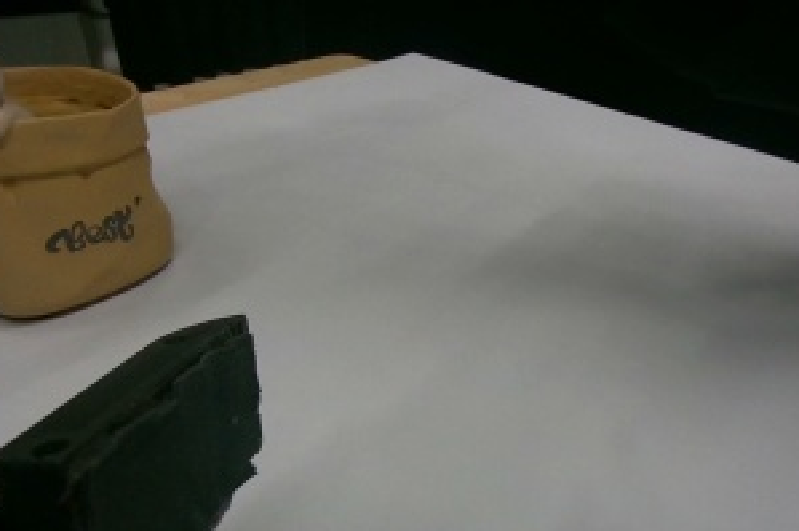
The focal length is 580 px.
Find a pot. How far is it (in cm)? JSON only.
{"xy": [46, 201], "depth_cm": 20.8}
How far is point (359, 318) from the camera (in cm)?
25.6
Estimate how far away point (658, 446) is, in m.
0.218
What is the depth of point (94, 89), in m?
0.245
